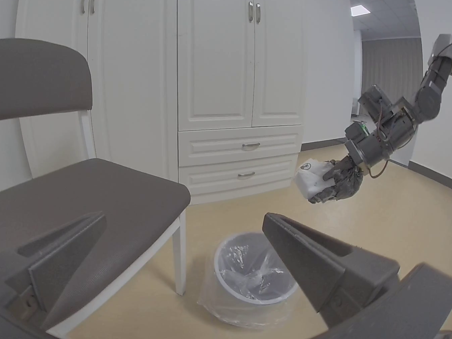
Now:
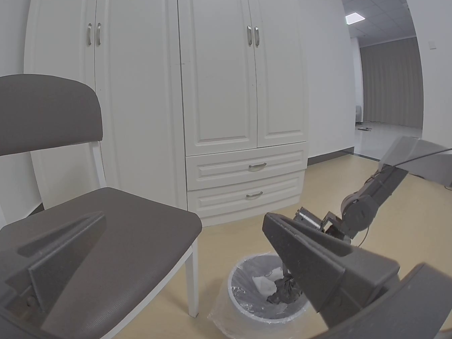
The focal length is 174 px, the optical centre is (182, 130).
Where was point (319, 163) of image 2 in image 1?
[312, 150]
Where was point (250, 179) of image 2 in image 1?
[243, 158]
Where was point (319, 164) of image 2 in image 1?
[312, 150]
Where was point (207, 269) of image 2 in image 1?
[195, 246]
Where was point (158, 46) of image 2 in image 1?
[155, 16]
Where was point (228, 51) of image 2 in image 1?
[228, 25]
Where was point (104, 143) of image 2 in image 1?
[95, 115]
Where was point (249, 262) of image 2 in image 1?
[238, 242]
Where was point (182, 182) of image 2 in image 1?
[174, 157]
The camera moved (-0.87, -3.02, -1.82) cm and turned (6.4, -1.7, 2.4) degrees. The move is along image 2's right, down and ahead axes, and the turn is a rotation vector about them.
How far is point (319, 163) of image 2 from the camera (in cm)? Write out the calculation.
In image 1: (312, 150)
Lens distortion: too large to triangulate
Depth by eye ≈ 167.8 cm
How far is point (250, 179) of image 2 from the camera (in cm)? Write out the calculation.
In image 1: (243, 158)
Lens distortion: small
With the camera's turn undone = (243, 158) rotated by (-6.4, 1.7, -2.4) degrees = (252, 176)
Parallax in y = 176 − 179 = -3 px, too small to triangulate
Depth by eye ≈ 90.9 cm
